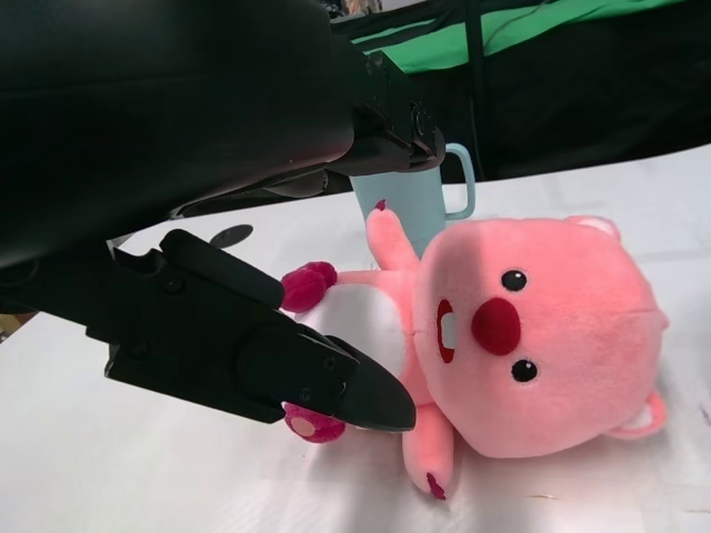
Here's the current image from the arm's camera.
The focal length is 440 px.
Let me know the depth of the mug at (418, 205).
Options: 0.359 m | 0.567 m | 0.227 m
0.359 m
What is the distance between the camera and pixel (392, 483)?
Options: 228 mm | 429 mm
228 mm
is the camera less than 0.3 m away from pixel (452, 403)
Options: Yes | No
Yes
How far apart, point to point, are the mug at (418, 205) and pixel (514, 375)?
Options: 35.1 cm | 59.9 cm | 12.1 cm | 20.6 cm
20.6 cm
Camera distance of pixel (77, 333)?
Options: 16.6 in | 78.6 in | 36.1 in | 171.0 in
16.6 in
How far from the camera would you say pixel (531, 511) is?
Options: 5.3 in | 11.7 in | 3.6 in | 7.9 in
7.9 in
